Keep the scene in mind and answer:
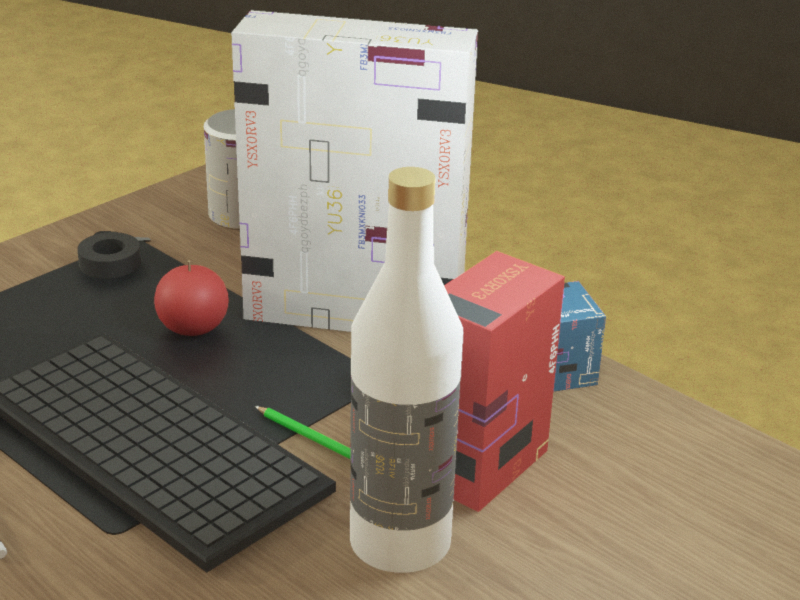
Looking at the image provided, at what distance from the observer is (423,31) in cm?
113.7

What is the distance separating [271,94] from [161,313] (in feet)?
0.74

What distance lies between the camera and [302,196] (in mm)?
1193

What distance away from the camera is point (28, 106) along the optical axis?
390.1 cm

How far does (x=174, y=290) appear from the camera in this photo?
1211mm

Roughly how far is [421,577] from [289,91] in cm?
42.6

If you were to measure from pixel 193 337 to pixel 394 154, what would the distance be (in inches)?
10.21

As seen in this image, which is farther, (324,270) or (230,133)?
(230,133)

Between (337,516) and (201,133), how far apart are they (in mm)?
2850

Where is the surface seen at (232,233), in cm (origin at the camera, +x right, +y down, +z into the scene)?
(-17.6, -7.0, 142.1)

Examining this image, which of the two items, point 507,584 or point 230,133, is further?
point 230,133

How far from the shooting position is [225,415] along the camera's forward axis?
3.667ft

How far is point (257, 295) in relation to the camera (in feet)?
4.12

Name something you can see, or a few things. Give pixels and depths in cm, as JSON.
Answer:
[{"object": "bottle", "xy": [405, 394], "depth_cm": 90.3}, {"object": "box", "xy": [504, 372], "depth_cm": 99.7}]

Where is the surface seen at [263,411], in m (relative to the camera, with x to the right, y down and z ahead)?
(-0.115, 0.094, 1.138)

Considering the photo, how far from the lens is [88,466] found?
3.464 ft

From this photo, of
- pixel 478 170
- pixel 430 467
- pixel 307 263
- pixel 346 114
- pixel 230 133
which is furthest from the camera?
pixel 478 170

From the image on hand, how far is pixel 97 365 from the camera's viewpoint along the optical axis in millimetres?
1173
